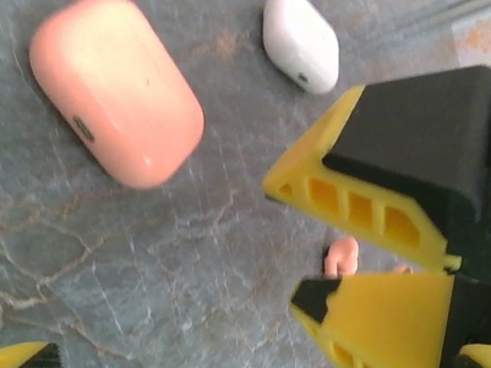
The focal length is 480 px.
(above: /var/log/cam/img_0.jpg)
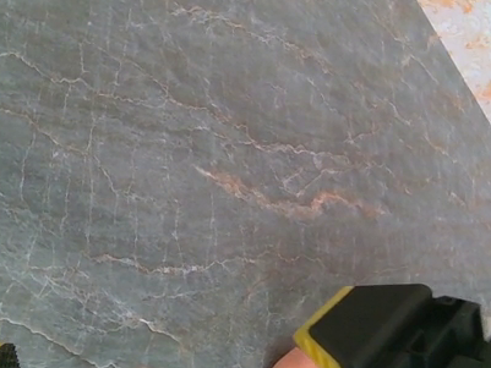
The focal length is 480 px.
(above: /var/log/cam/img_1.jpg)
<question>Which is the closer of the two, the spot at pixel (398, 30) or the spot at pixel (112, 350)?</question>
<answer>I'd say the spot at pixel (112, 350).</answer>
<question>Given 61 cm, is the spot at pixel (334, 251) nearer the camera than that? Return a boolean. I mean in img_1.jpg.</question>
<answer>True</answer>
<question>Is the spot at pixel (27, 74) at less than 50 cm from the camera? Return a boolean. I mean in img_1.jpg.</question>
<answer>True</answer>
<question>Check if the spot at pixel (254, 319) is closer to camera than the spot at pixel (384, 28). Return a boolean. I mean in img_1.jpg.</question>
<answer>True</answer>
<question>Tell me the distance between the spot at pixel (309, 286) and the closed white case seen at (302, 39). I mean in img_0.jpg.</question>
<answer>~13.2 cm</answer>
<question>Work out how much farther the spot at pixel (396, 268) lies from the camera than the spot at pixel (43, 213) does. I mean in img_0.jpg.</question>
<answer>The spot at pixel (396, 268) is farther by 19.6 cm.</answer>
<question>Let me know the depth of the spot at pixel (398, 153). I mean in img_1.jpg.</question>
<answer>Approximately 39.9 cm.</answer>
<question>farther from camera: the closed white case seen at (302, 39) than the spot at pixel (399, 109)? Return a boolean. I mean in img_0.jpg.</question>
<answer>True</answer>
